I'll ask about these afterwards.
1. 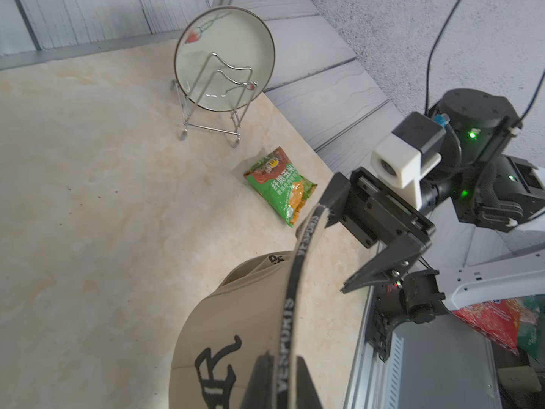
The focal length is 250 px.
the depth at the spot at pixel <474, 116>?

In camera coordinates, the spot at pixel <474, 116> has a depth of 23cm.

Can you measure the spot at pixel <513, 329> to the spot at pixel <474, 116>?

As the crow flies, the spot at pixel <513, 329> to the spot at pixel <474, 116> is 84cm.

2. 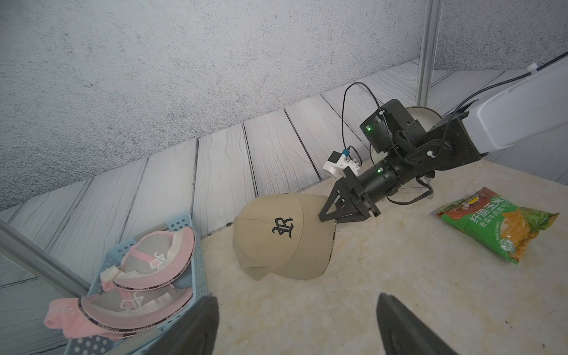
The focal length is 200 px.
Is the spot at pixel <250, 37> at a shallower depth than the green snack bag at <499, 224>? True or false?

False

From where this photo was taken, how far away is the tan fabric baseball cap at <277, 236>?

Looking through the camera, the tan fabric baseball cap at <277, 236> is about 39cm away.

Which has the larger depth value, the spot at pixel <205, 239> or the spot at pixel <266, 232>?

Ranking the spot at pixel <205, 239> and the spot at pixel <266, 232> by depth, the farther comes out as the spot at pixel <205, 239>.

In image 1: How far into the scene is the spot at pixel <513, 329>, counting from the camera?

The camera's distance to the spot at pixel <513, 329> comes out to 72cm.

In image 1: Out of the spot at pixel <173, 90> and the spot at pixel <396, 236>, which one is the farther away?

Looking at the spot at pixel <173, 90> and the spot at pixel <396, 236>, the one further back is the spot at pixel <173, 90>.

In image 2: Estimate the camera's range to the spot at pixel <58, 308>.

The spot at pixel <58, 308> lies at roughly 32cm from the camera.

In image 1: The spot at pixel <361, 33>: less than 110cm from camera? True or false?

True

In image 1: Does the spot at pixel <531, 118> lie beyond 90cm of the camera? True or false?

False

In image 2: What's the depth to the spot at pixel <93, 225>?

From the lens, the spot at pixel <93, 225> is about 49cm away.

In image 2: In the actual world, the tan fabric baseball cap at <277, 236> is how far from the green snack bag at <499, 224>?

The segment joining the tan fabric baseball cap at <277, 236> and the green snack bag at <499, 224> has a length of 41cm.

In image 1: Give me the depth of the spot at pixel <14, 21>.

The spot at pixel <14, 21> appears at a camera distance of 34cm.

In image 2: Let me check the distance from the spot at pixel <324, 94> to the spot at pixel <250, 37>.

Measured point to point, the spot at pixel <324, 94> and the spot at pixel <250, 37> are 24cm apart.

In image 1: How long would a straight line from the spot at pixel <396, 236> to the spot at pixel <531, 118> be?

The actual distance between the spot at pixel <396, 236> and the spot at pixel <531, 118> is close to 58cm.

